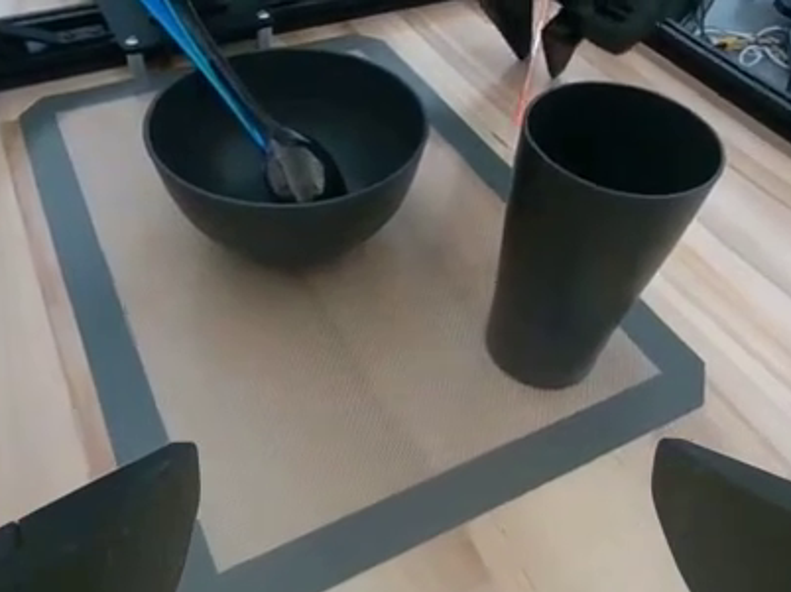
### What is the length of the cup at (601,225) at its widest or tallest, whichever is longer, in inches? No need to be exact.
5 in

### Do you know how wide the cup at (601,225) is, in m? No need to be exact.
0.07 m

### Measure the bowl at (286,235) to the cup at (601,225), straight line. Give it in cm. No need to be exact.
15 cm

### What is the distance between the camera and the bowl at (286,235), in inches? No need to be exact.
12 in

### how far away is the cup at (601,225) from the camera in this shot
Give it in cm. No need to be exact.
24 cm

